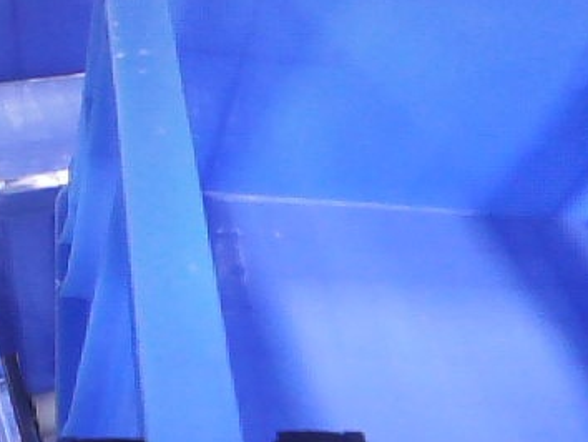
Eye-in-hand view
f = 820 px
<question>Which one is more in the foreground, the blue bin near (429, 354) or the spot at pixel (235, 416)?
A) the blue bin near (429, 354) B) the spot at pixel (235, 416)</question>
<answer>B</answer>
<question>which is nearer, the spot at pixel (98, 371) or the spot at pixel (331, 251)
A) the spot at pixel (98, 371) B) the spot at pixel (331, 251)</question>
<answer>A</answer>
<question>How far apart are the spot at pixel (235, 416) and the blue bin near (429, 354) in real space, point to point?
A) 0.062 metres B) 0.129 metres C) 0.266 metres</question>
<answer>C</answer>
